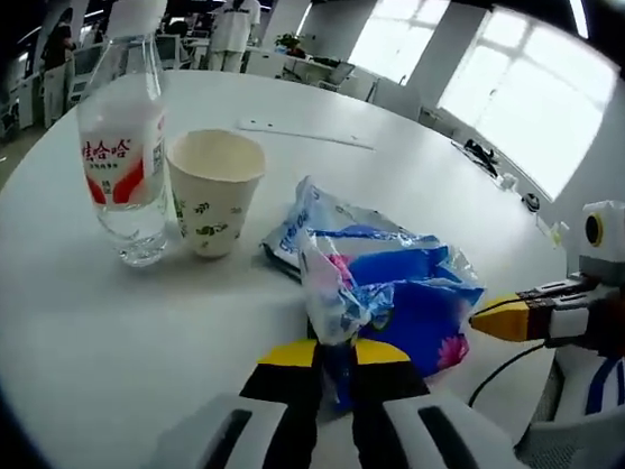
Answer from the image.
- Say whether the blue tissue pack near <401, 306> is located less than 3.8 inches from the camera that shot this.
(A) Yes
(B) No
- (B) No
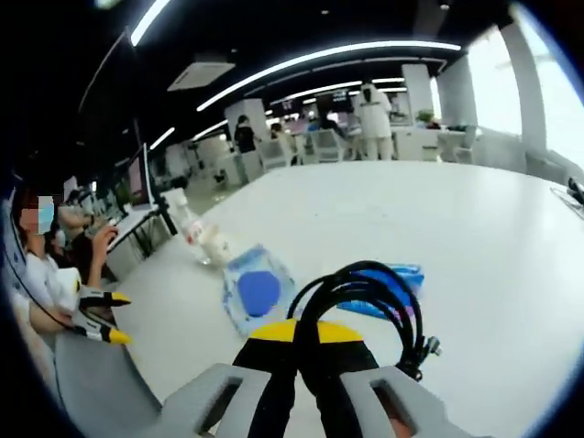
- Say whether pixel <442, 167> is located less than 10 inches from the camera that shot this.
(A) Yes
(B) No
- (B) No
